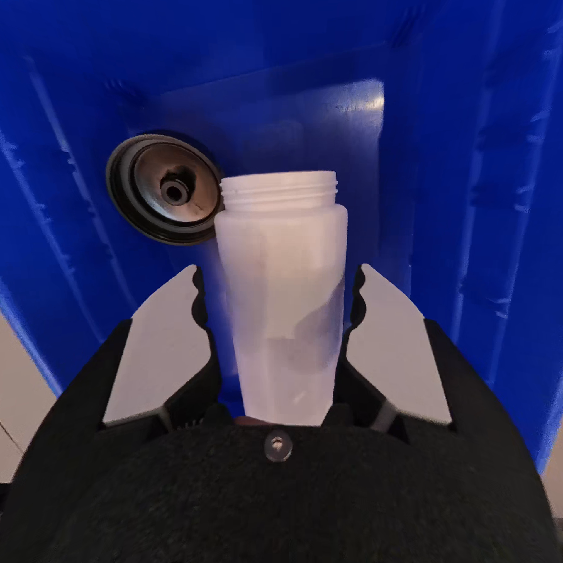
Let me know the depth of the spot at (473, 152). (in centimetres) 10.9 centimetres
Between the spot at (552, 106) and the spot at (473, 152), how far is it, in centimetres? 3.2 centimetres
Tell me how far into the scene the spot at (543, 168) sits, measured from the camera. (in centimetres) 8.3 centimetres
